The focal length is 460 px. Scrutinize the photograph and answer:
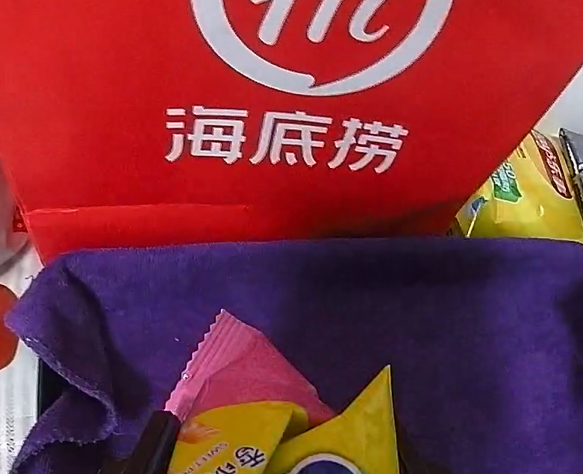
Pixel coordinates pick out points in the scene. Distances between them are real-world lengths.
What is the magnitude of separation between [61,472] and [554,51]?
0.24 metres

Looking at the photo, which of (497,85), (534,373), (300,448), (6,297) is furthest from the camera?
(534,373)

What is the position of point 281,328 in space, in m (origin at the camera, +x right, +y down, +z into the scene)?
(-0.005, 0.043, 0.215)

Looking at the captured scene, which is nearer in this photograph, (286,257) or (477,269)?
(286,257)

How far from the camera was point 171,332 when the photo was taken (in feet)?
0.66

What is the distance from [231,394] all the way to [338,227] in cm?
13.4

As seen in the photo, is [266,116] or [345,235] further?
[345,235]

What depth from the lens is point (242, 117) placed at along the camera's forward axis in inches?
6.47

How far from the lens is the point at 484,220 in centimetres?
26.1

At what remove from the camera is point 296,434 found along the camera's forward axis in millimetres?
89

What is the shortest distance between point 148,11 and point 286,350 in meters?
0.15

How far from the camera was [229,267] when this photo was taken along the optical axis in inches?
7.97

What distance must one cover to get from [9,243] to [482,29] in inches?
9.32

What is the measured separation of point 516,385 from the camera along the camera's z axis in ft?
0.73

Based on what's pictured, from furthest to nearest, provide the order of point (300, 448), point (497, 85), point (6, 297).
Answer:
point (6, 297) > point (497, 85) > point (300, 448)

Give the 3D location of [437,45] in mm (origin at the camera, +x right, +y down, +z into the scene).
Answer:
(52, -70, 149)

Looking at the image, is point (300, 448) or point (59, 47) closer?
point (300, 448)

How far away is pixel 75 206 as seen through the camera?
0.595 feet

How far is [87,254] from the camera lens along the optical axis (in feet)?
0.60

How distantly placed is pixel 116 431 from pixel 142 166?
10.8 cm

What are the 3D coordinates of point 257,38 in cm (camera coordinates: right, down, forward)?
(-1.0, -6.5, 13.9)

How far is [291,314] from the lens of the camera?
0.22m

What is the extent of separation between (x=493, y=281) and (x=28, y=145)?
0.810ft
